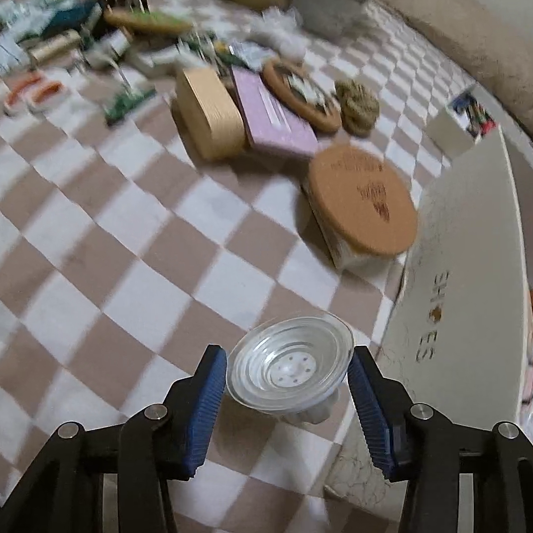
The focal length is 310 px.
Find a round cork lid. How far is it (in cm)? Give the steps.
Position in the image: (361, 196)
Edges: (318, 153), (410, 245)
Size in pixels = √((410 − 318)² + (245 − 153)²) = 130 px
Physical size ≈ 9.3 cm
Distance from the camera = focal length × physical size / size in pixels = 310 × 9.3 / 130 = 22.2 cm
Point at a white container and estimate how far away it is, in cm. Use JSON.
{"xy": [286, 371], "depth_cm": 12.4}
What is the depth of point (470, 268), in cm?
16.4
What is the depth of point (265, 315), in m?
0.185
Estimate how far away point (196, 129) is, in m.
0.193
